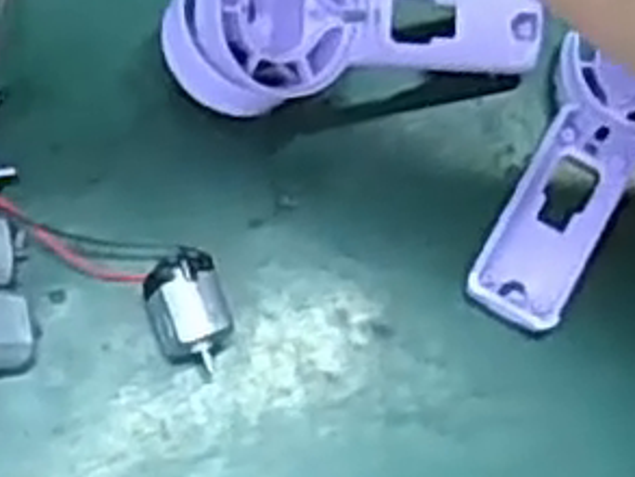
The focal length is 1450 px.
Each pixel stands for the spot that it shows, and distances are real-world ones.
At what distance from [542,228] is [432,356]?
0.044m

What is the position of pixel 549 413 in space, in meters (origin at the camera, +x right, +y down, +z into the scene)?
(0.058, 0.044, 0.372)

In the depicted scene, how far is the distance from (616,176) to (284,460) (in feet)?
0.369

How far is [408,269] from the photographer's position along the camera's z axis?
38.0cm

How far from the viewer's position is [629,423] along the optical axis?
1.225 ft

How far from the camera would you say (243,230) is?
0.381 metres

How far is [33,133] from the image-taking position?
0.376 m

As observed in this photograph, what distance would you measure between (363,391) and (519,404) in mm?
39

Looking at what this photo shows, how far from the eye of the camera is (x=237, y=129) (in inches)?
15.40

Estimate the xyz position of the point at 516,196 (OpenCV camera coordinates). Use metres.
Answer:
(0.051, -0.011, 0.384)

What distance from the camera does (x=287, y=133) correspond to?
1.284ft

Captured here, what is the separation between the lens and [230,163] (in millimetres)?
387

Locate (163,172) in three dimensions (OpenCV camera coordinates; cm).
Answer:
(-4.1, -1.7, 38.3)

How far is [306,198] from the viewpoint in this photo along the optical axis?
38.6cm

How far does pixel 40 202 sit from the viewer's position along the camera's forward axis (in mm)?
369

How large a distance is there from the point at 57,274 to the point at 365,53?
0.095 meters
